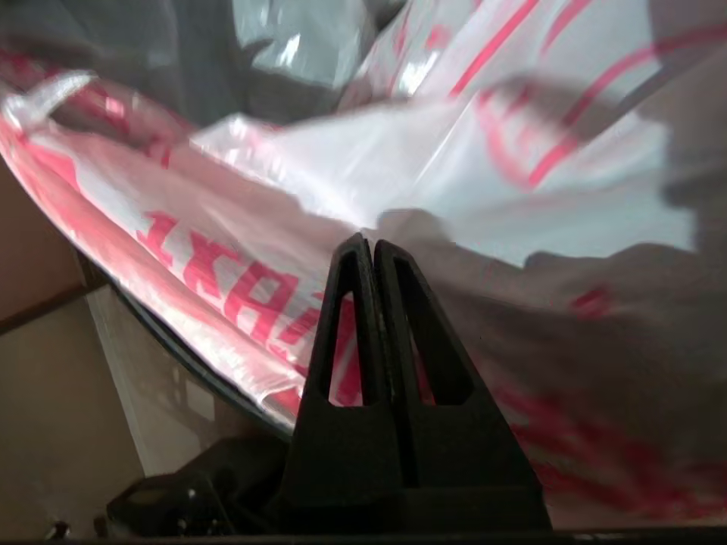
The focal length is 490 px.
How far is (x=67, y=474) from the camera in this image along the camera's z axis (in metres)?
0.885

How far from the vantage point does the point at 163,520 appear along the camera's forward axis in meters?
0.443

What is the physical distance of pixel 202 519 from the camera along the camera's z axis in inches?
17.19

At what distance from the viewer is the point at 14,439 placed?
2.653 feet

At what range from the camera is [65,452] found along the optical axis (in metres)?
0.872

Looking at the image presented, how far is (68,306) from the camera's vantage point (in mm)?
806

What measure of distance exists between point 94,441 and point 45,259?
1.342 ft

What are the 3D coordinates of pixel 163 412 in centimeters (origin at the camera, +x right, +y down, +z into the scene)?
(-36.6, 25.6, 87.0)

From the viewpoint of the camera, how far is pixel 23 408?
0.793 meters

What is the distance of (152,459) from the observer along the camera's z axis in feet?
3.168

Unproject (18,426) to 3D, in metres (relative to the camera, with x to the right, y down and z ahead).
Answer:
(-0.592, 0.264, 0.798)

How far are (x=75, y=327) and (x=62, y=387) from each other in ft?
0.373

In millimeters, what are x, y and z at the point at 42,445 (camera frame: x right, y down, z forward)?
(-576, 310, 838)

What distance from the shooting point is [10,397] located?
772 mm
